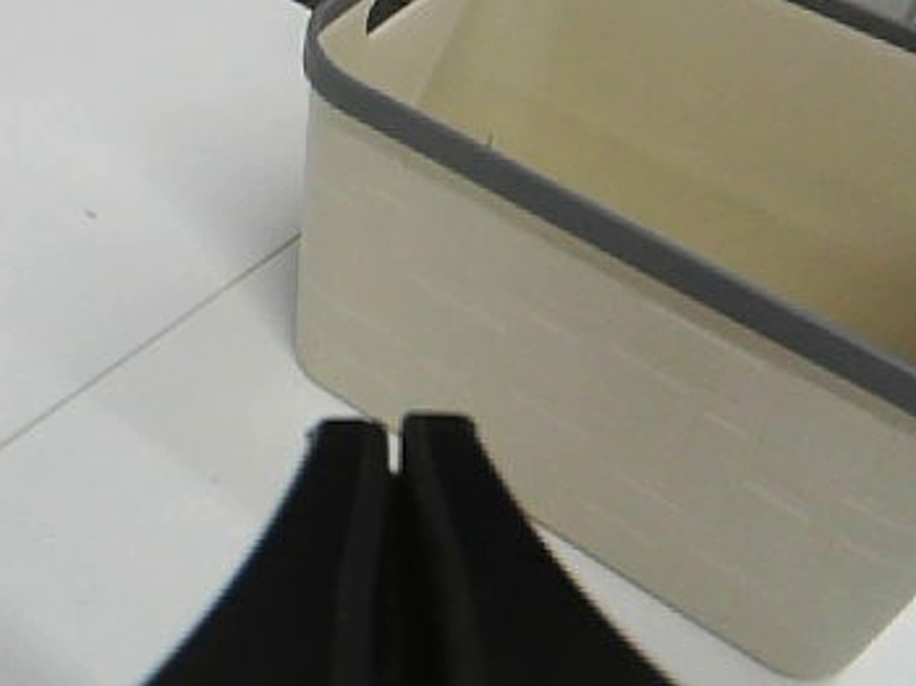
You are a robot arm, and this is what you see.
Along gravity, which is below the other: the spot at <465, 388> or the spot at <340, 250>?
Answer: The spot at <465, 388> is lower.
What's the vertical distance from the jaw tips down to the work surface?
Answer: I'd estimate 16.9 inches.
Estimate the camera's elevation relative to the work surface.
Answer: The camera is at 20.9 inches.
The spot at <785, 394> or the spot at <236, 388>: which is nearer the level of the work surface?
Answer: It's the spot at <236, 388>.
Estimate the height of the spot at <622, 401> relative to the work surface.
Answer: Its height is 4.5 inches.
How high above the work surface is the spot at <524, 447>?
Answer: It's 2.0 inches up.
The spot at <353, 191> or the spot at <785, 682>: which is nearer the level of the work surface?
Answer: It's the spot at <785, 682>.
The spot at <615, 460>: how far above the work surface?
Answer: It's 3.0 inches up.
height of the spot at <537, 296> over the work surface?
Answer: It's 5.8 inches up.
